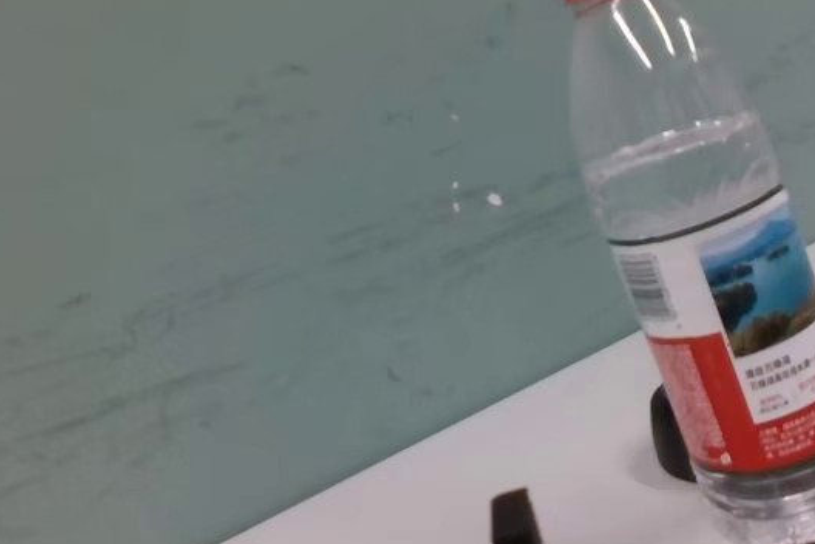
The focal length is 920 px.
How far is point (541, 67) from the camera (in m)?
0.61
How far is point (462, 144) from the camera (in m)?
0.59
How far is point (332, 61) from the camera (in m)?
0.56
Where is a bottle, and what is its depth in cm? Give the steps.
Pixel: (687, 193)
Opposite edges: (618, 266), (787, 200)
Apparent span = sqrt((787 - 618)**2 + (266 - 200)**2) = 181 px
Physical span ~ 6.0 cm
Depth = focal length * physical span / apparent span = 920 * 6.0 / 181 = 30.5 cm
